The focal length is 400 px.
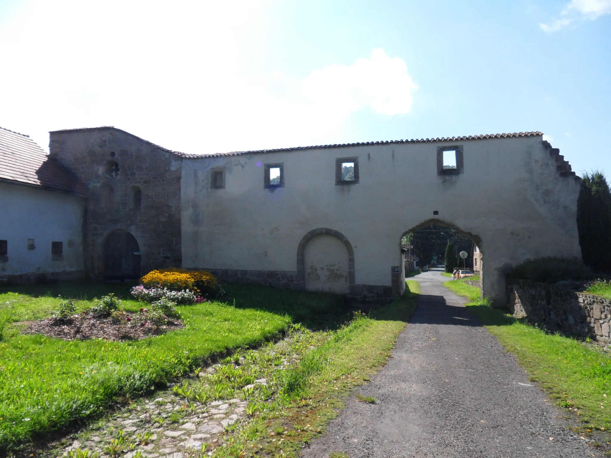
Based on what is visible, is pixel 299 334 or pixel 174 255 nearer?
pixel 299 334

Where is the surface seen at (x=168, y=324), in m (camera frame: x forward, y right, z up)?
(9.51, -3.22, -2.25)

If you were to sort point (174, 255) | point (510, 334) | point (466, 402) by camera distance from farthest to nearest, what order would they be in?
1. point (174, 255)
2. point (510, 334)
3. point (466, 402)

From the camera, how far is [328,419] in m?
4.60

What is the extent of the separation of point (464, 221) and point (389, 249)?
10.0 feet

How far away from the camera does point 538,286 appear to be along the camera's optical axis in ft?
38.5

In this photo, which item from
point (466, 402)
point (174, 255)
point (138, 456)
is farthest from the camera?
point (174, 255)

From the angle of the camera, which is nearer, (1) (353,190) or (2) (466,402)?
(2) (466,402)

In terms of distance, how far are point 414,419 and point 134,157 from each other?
1841cm

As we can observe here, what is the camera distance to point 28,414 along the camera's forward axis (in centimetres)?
423

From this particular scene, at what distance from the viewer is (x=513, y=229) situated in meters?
15.2

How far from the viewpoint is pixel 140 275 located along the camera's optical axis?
1933 cm

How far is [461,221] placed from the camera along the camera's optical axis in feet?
51.3

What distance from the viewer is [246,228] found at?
18328 millimetres

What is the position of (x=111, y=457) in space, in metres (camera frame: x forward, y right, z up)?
(4.11, -1.97, -2.33)

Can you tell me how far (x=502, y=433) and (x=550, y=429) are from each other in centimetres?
56

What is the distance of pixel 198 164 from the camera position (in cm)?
1906

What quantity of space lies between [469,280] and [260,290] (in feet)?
60.7

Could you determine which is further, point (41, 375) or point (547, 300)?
point (547, 300)

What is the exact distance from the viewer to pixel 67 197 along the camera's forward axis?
18.4 metres

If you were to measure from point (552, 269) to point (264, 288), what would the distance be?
34.0 feet

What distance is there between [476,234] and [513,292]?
8.33ft

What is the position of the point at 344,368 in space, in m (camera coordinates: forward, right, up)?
(6.64, 0.65, -2.30)
